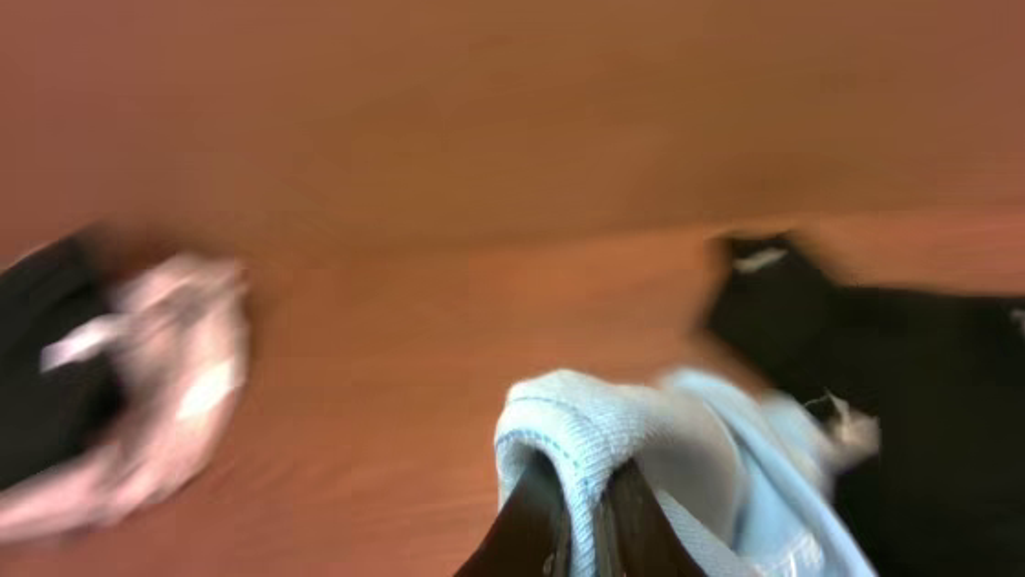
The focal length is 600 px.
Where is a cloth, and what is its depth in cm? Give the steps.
Location: (172, 337)
Edges: (96, 525), (175, 256)
Size in the image = √((175 − 96)² + (525 − 256)²) = 280 px
True size ≈ 27.3 cm
Distance = focal length × true size / size in the image = 600 × 27.3 / 280 = 58.5 cm
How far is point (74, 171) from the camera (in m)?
0.625
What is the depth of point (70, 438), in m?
0.513
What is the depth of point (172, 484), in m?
0.546
